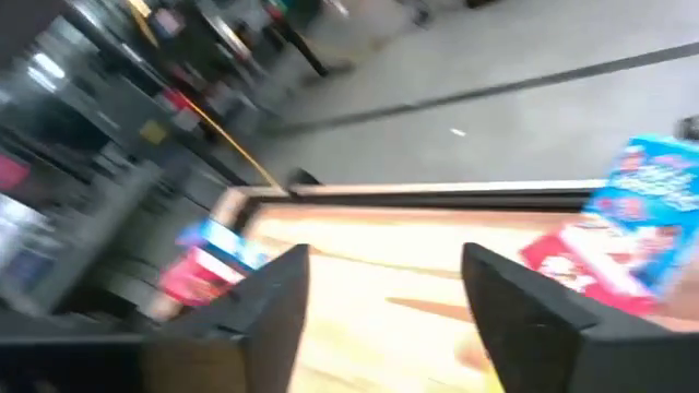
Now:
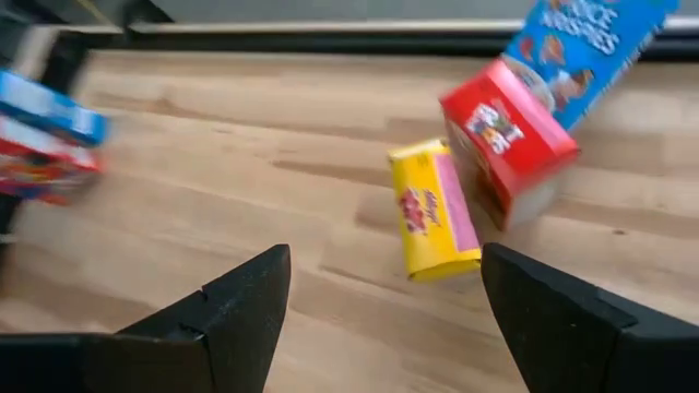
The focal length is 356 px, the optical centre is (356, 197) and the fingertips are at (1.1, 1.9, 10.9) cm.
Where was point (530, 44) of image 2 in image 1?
[607, 203]
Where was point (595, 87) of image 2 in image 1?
[686, 239]
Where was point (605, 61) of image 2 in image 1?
[685, 217]
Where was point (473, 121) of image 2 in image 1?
[545, 267]
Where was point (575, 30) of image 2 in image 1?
[644, 191]
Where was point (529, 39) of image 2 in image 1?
[605, 199]
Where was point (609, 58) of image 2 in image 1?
[687, 214]
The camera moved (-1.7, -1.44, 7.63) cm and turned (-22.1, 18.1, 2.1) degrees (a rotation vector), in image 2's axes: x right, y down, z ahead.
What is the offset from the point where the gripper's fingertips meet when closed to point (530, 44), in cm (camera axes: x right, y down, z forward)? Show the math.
Same point in image 1: (607, 203)
Lens distortion: small
Corrected for the turn = (607, 203) rotated by (22.1, -18.1, -2.1) degrees = (473, 62)
Parallax in x = 473 − 530 = -57 px
Pixels from centre = 473 − 356 = 117 px
Depth = (focal length × move right − pixels from centre × move ahead) ÷ parallax = (356 × (-1.7) − 117 × 7.63) ÷ (-57) = (-605.2 − 892.71) ÷ (-57) = -1497.91 ÷ (-57) = 26.3 cm
Right of the camera ≈ 13.0 cm
Down from the camera ≈ -11.5 cm
From the fingertips = (right, down, depth) − fingertips = (13.0, -11.5, 26.3) − (1.1, 1.9, 10.9) = (11.9, -13.4, 15.4) cm
Between the fingers? no
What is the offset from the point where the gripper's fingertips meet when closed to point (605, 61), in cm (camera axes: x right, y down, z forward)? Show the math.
Same point in image 1: (685, 217)
Lens distortion: small
Corrected for the turn = (685, 217) rotated by (22.1, -18.1, -2.1) degrees = (528, 76)
Parallax in x = 528 − 605 = -77 px
Pixels from centre = 528 − 356 = 172 px
Depth = (focal length × move right − pixels from centre × move ahead) ÷ parallax = (356 × (-1.7) − 172 × 7.63) ÷ (-77) = (-605.2 − 1312.36) ÷ (-77) = -1917.56 ÷ (-77) = 24.9 cm
Right of the camera ≈ 17.7 cm
Down from the camera ≈ -9.7 cm
From the fingertips = (right, down, depth) − fingertips = (17.7, -9.7, 24.9) − (1.1, 1.9, 10.9) = (16.6, -11.6, 14.0) cm
Between the fingers? no
